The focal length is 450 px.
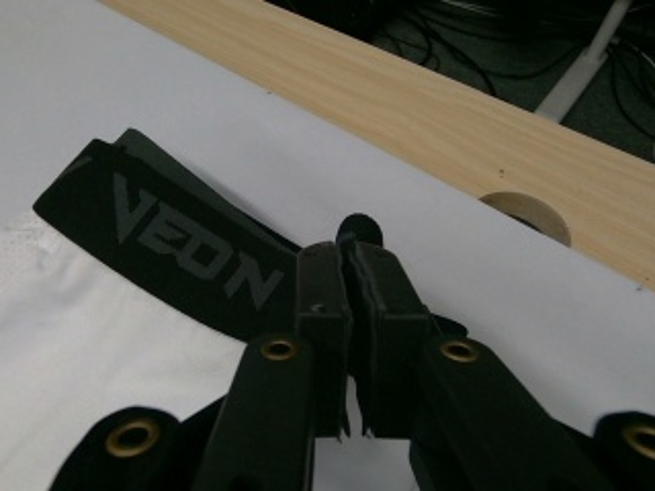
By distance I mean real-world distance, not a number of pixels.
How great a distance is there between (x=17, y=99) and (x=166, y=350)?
0.641 ft

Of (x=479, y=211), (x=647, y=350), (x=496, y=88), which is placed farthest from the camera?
(x=496, y=88)

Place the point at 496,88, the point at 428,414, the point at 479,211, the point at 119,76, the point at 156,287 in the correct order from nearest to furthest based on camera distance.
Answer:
the point at 428,414 → the point at 156,287 → the point at 479,211 → the point at 119,76 → the point at 496,88

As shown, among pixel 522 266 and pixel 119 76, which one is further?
pixel 119 76

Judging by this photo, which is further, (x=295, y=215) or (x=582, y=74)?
(x=582, y=74)

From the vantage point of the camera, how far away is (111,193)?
14.8 cm

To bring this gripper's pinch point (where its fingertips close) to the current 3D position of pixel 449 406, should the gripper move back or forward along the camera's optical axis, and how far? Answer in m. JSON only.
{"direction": "back", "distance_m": 0.053}

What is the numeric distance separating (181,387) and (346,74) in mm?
223

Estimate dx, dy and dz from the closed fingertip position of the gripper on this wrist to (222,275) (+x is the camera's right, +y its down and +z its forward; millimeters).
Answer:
(-36, 3, 33)

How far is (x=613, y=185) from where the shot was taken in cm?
24.2

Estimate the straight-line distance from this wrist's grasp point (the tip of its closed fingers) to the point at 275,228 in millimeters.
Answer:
93

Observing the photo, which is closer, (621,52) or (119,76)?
(119,76)

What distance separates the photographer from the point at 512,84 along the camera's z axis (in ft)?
4.217

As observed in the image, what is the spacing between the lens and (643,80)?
1.289 m

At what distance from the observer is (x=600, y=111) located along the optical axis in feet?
4.024

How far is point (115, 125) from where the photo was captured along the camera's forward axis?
238 millimetres

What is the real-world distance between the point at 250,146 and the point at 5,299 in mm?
131

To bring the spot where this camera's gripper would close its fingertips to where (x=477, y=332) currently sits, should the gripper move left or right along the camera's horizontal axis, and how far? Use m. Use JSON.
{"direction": "right", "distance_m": 0.056}

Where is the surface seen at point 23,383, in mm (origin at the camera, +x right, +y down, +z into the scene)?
(-113, 51, 157)

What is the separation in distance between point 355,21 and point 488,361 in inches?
54.56

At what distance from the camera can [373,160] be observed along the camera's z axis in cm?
22.3

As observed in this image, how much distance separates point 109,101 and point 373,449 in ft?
0.758

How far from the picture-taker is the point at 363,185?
0.214 m

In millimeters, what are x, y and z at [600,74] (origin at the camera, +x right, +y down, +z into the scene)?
(773, -485, 1306)

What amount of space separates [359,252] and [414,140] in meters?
0.176

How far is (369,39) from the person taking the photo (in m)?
1.397

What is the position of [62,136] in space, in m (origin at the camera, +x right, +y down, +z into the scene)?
(-0.144, -0.060, 0.232)
